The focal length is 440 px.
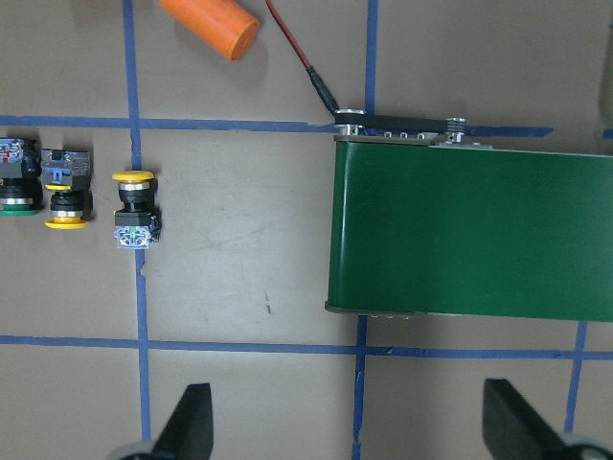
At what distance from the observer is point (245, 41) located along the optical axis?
0.419m

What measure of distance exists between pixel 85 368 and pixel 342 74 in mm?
423

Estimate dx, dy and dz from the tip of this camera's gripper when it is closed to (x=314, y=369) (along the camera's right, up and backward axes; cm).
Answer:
(-0.6, -9.6, -33.4)

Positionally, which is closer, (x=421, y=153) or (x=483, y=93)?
(x=421, y=153)

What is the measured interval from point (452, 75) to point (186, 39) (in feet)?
0.874

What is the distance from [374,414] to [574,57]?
42.8 cm

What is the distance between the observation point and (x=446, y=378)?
19.48 inches

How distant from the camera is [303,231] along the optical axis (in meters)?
0.469

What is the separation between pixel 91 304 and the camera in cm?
48.5

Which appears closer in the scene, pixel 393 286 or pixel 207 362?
pixel 393 286

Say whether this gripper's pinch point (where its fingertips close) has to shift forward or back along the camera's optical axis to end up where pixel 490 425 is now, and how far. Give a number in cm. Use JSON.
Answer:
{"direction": "back", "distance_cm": 2.1}

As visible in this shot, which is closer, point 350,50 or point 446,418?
point 350,50

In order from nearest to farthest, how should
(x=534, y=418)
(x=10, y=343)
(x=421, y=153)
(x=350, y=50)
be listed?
(x=534, y=418), (x=421, y=153), (x=350, y=50), (x=10, y=343)

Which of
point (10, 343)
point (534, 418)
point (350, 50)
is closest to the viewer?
point (534, 418)

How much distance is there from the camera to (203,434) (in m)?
0.135

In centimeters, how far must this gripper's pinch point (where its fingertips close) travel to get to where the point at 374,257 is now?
24.5

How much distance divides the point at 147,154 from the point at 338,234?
0.219 metres

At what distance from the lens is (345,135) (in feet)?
1.250

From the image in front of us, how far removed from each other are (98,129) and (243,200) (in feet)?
0.541

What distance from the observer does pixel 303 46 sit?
17.27 inches

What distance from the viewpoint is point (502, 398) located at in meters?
0.130

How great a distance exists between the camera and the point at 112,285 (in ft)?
1.579

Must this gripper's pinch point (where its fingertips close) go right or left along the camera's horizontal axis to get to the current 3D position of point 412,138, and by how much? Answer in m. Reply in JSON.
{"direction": "right", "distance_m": 0.076}

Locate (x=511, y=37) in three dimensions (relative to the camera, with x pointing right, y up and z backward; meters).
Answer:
(0.200, 0.191, -0.436)

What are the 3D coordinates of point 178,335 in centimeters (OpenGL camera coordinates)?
(-14.4, -11.5, -48.9)

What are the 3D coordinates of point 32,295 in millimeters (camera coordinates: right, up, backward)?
(-302, -70, -483)

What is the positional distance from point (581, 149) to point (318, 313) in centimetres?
32.1
